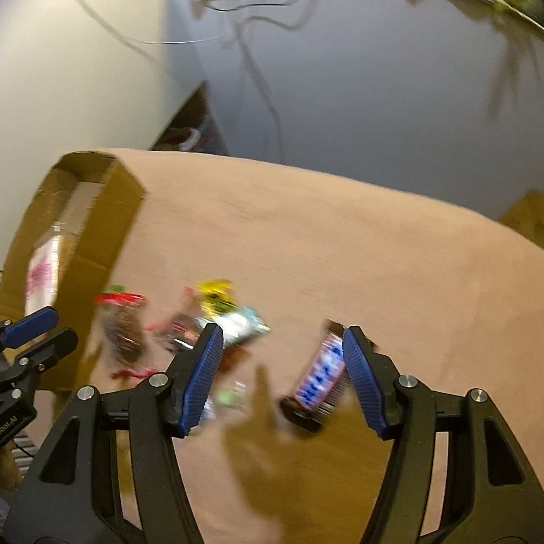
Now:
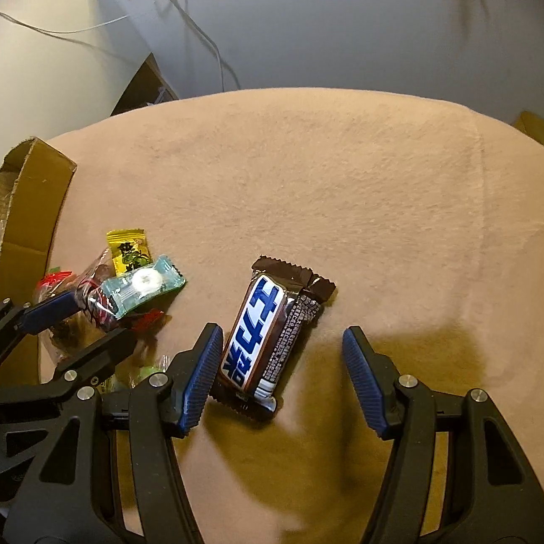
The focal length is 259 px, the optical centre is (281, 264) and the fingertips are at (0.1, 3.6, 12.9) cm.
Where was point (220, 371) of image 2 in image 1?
[294, 397]
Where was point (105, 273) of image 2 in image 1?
[197, 312]
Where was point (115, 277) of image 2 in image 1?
[202, 318]
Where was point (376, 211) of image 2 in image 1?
[405, 296]
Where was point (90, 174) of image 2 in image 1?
[165, 207]
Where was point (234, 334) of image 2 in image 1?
[308, 371]
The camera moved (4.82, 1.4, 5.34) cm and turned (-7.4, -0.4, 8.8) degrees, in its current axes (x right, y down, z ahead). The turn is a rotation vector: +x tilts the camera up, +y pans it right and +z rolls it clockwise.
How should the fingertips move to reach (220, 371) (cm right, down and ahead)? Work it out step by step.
In image 1: (294, 397)
Lens distortion: too large to triangulate
Depth ≈ 11.0 cm
Right of the camera ≈ -2.8 cm
Down from the camera ≈ 5.0 cm
From the fingertips = (right, down, depth) − fingertips = (-2.8, 5.0, 11.0) − (0.1, 3.6, 12.9) = (-2.9, 1.4, -1.9) cm
Is that point where the fingertips would close? maybe
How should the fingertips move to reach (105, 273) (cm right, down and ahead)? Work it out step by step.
In image 1: (197, 312)
Lens distortion: too large to triangulate
Depth ≈ 12.9 cm
Right of the camera ≈ -10.6 cm
Down from the camera ≈ 0.5 cm
From the fingertips = (right, down, depth) − fingertips = (-10.6, 0.5, 12.9) − (0.1, 3.6, 12.9) = (-10.7, -3.1, 0.0) cm
Is that point where the fingertips would close? no
